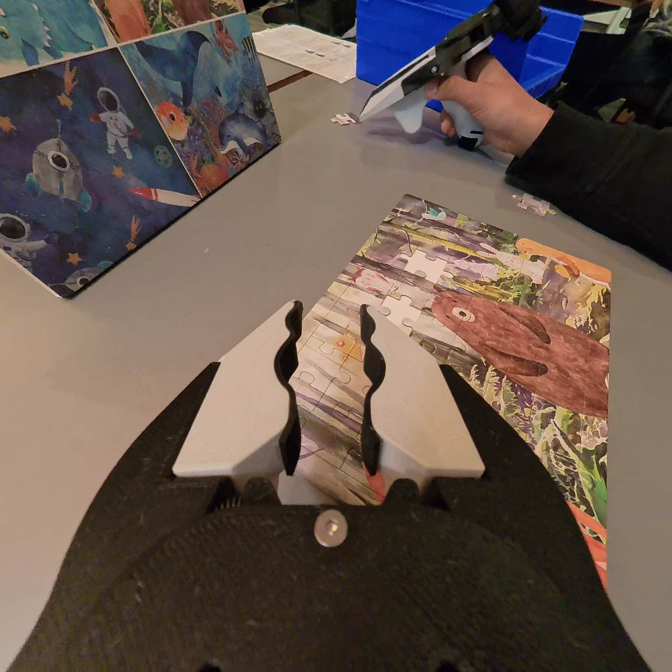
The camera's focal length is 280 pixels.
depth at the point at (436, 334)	21.8 centimetres
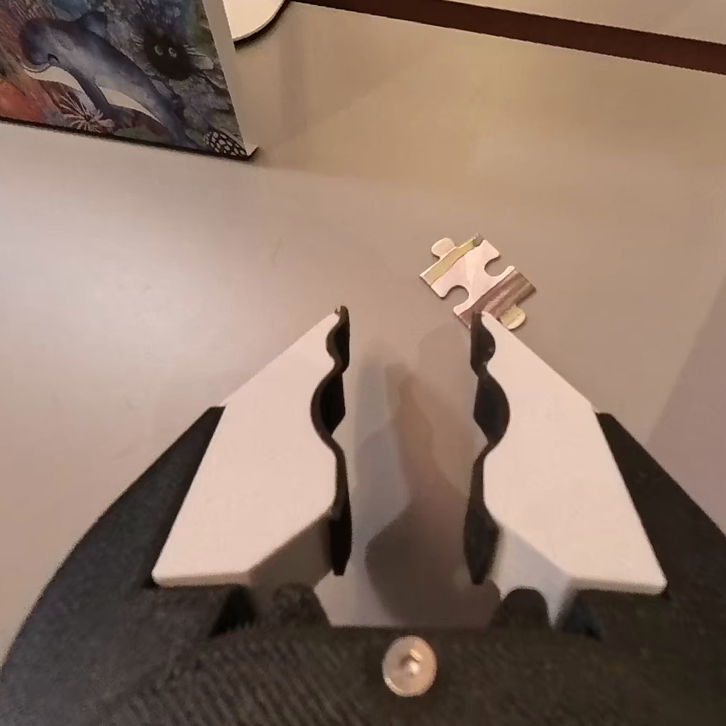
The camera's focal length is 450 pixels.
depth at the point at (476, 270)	17.4 centimetres
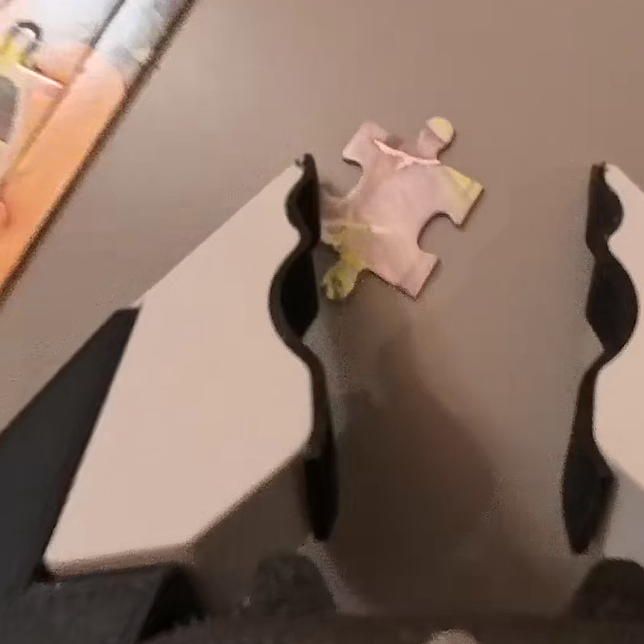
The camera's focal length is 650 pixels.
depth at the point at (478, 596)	13.8 centimetres
